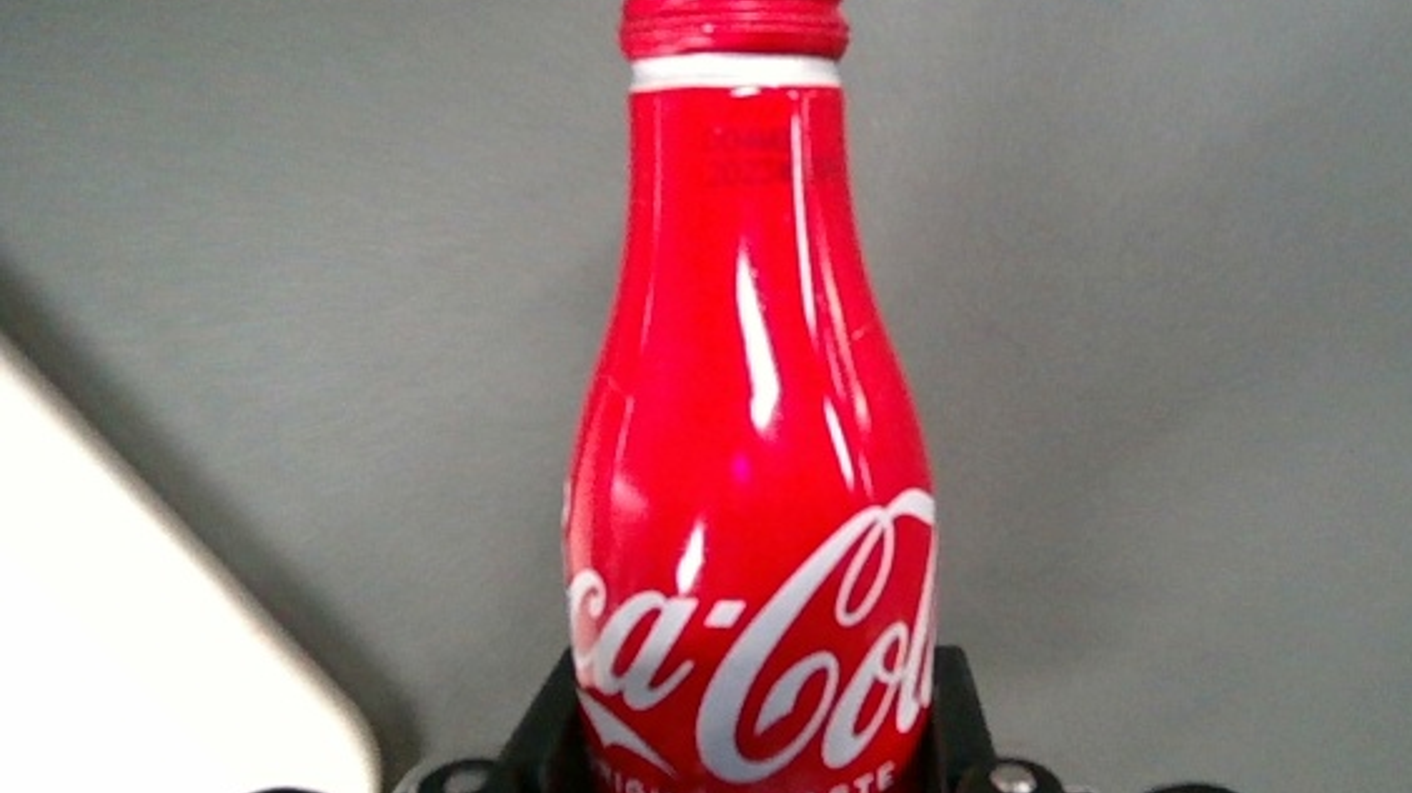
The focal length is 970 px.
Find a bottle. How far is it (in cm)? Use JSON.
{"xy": [747, 519], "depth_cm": 10.9}
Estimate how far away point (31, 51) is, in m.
0.213
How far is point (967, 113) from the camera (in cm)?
23.4
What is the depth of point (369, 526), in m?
0.240
